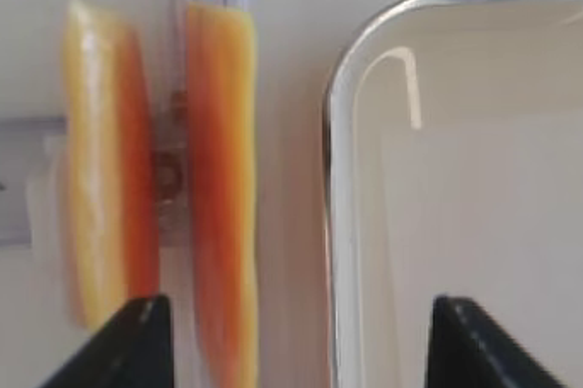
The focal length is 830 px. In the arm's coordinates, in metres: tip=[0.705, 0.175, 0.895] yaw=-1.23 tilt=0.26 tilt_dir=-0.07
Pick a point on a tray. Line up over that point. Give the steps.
Tray: at (534, 278)
Going straight down, the gripper lands at: (254, 189)
Gap right in the picture ≈ 0.080 m
Gap up in the picture ≈ -0.027 m
Picture right, in the arm's axes = (cos(yaw), sin(yaw)) = (cos(-1.23), sin(-1.23)) = (0.334, -0.942)
Picture up, in the arm's axes = (-sin(yaw), cos(yaw)) = (0.942, 0.334)
Move = gap right × picture right + gap up × picture up = 0.080 × (0.334, -0.942) + (-0.027) × (0.942, 0.334) = (0.001, -0.084) m
Target = tip + move = (0.705, 0.175) + (0.001, -0.084) = (0.706, 0.091) m
Length of the move = √(0.001² + (-0.084)²) = 0.084 m
Lined up already (within 0.02 m)? 0.084 ≥ 0.02, so no
